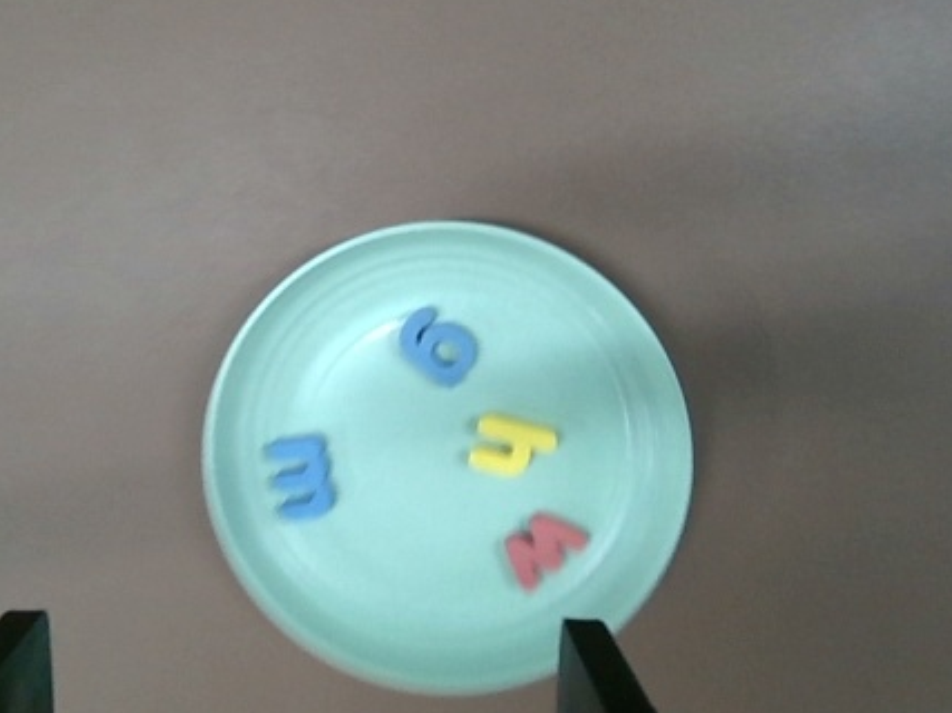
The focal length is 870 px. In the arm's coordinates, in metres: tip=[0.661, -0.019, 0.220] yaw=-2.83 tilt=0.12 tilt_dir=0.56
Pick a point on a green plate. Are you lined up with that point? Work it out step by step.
Green plate: pixel (422, 569)
Going straight down, the gripper lands at: (393, 421)
Error right in the image ~ 0.012 m
Error up in the image ~ -0.068 m
Image right, in the arm's axes = (cos(yaw), sin(yaw)) = (cos(-2.83), sin(-2.83)) = (-0.952, -0.307)
Image up, in the arm's axes = (-sin(yaw), cos(yaw)) = (0.307, -0.952)
Move = error right * image right + error up * image up = 0.012 * (-0.952, -0.307) + (-0.068) * (0.307, -0.952) = (-0.032, 0.061) m
Target = tip + move = (0.661, -0.019) + (-0.032, 0.061) = (0.629, 0.042) m
Distance to move = sqrt((-0.032)**2 + 0.061**2) = 0.069 m
Lined up (within 0.02 m)? 0.069 >= 0.02, so no
